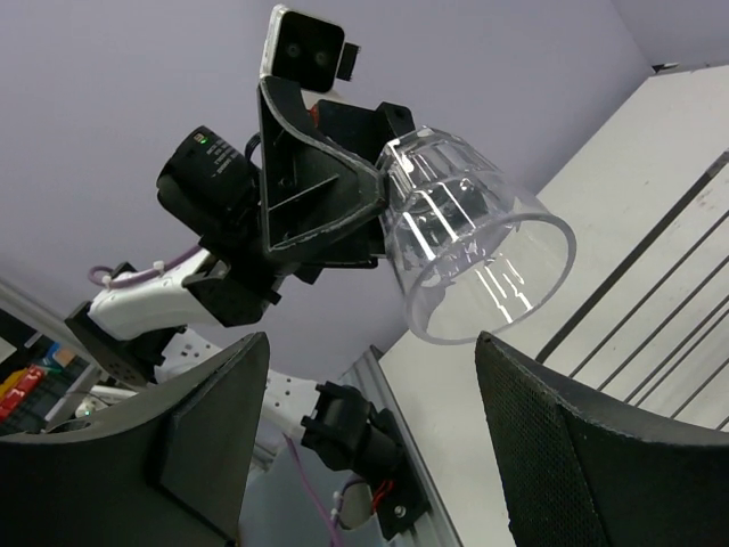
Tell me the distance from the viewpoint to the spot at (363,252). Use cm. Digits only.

26.7

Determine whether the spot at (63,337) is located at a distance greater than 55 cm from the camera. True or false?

True

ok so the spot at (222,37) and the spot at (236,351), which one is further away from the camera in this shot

spot at (222,37)

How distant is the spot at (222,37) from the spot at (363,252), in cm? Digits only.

56.9

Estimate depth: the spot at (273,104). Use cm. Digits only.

22.4

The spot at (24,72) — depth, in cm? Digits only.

62.4

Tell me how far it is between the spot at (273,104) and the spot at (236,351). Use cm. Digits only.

15.3

